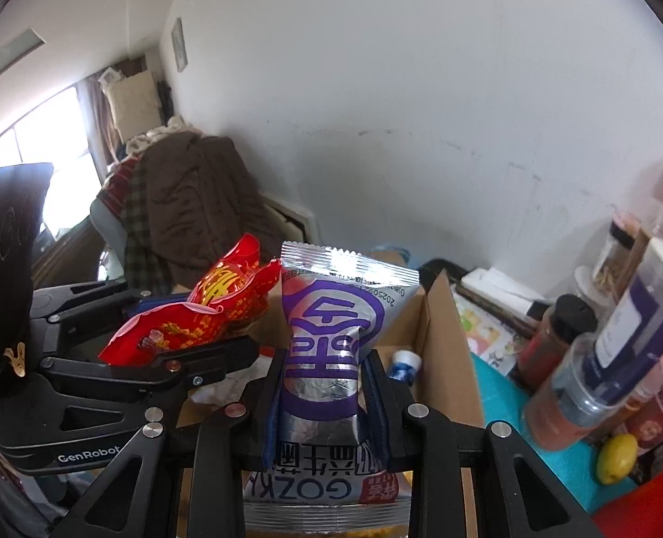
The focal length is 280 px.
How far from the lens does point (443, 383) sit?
18.9cm

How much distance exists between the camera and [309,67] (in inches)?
20.63

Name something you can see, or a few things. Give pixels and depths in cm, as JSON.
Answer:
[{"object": "turquoise bench", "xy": [501, 390], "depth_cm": 25.5}, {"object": "open brown cardboard box", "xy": [442, 336], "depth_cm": 20.6}, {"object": "purple emblem", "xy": [328, 336], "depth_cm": 8.6}]

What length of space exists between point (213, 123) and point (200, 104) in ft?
0.853

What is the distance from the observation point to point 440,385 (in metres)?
0.192

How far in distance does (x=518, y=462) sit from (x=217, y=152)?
2.712ft

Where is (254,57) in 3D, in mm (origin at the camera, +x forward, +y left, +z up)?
(671, 237, 668)

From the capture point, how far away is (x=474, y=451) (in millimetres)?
59

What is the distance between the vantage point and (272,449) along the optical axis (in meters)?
0.067

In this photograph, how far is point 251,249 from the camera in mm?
162

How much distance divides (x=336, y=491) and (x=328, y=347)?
0.159ft

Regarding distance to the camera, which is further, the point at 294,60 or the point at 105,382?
the point at 294,60

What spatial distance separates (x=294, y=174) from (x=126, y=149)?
169.5 cm

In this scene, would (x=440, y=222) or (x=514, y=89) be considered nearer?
(x=514, y=89)

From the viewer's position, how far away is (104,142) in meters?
2.023

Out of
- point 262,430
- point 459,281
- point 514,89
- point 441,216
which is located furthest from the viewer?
point 441,216

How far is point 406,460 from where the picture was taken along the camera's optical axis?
0.060m

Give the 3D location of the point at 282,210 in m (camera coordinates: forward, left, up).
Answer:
(0.944, 0.168, 0.204)
